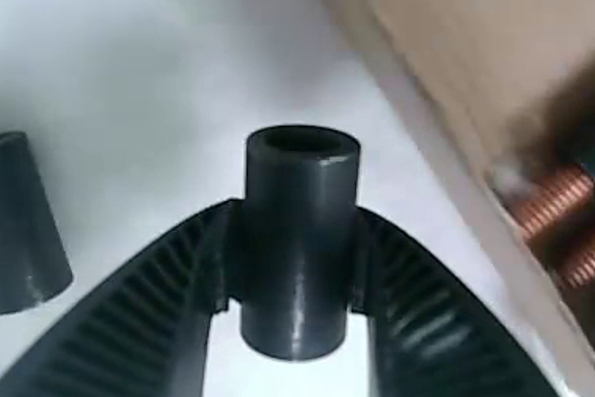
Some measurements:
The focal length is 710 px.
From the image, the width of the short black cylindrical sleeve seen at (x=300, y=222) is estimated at 0.8 in.
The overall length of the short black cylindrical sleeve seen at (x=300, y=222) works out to 1.7 in.
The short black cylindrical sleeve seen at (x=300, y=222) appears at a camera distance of 4.6 in.
